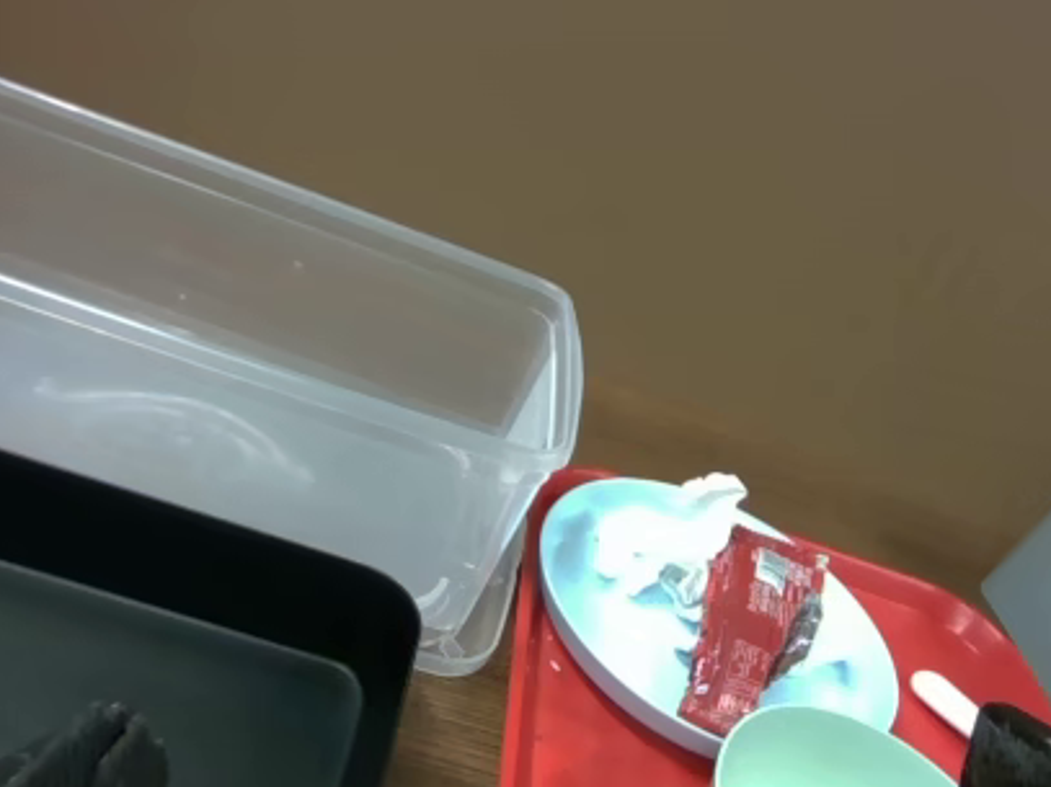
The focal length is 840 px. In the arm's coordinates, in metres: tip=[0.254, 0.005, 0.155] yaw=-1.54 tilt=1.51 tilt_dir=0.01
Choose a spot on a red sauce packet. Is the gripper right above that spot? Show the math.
Red sauce packet: at (765, 576)
Spot straight below the gripper: below the picture
Offset right in the picture ≈ 0.150 m
Offset up in the picture ≈ 0.250 m
Picture right, in the arm's axes = (cos(yaw), sin(yaw)) = (cos(-1.54), sin(-1.54)) = (0.031, -1.000)
Picture up, in the arm's axes = (-sin(yaw), cos(yaw)) = (1.000, 0.031)
Move = offset right * picture right + offset up * picture up = 0.150 * (0.031, -1.000) + 0.250 * (1.000, 0.031) = (0.255, -0.142) m
Target = tip + move = (0.254, 0.005) + (0.255, -0.142) = (0.509, -0.137) m
Distance to move = sqrt(0.255^2 + (-0.142)^2) = 0.292 m
Lined up (within 0.02 m)? 0.292 >= 0.02, so no
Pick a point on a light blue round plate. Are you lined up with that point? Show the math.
Light blue round plate: at (623, 630)
Spot straight below the gripper: below the picture
Offset right in the picture ≈ 0.092 m
Offset up in the picture ≈ 0.226 m
Picture right, in the arm's axes = (cos(yaw), sin(yaw)) = (cos(-1.54), sin(-1.54)) = (0.031, -1.000)
Picture up, in the arm's axes = (-sin(yaw), cos(yaw)) = (1.000, 0.031)
Move = offset right * picture right + offset up * picture up = 0.092 * (0.031, -1.000) + 0.226 * (1.000, 0.031) = (0.229, -0.085) m
Target = tip + move = (0.254, 0.005) + (0.229, -0.085) = (0.483, -0.080) m
Distance to move = sqrt(0.229^2 + (-0.085)^2) = 0.244 m
Lined up (within 0.02 m)? 0.244 >= 0.02, so no
